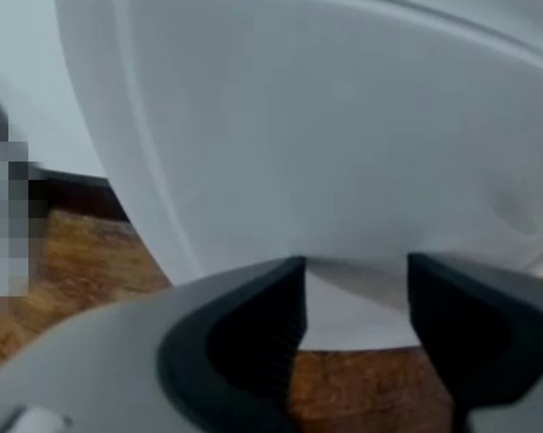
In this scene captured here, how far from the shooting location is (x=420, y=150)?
0.079 metres

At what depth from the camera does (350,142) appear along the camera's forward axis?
8.3 cm

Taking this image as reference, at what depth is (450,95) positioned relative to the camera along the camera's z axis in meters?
0.061

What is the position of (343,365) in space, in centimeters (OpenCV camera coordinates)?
(8.4, 20.3, 32.4)

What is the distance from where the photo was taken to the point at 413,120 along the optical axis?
7.1 cm

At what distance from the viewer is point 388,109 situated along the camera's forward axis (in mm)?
70

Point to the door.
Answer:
(333, 162)

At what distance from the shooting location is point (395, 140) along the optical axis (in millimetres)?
78

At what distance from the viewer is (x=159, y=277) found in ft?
1.263

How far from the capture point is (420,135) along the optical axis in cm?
7.5
